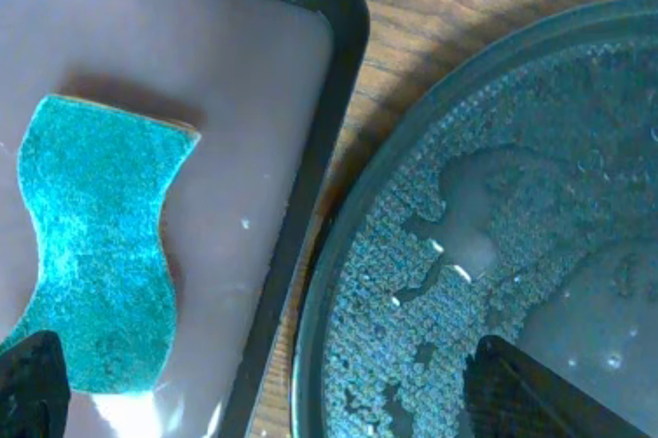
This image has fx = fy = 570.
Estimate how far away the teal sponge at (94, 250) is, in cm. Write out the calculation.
Physical size: about 11.3 cm
Edge pixels: (76, 391), (113, 109)
Apparent size = sqrt((113 - 76)^2 + (391 - 109)^2) = 284 px
Depth = focal length * physical size / apparent size = 570 * 11.3 / 284 = 22.7 cm
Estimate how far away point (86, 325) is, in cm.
22.8
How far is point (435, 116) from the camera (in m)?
0.260
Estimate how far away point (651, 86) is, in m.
0.273
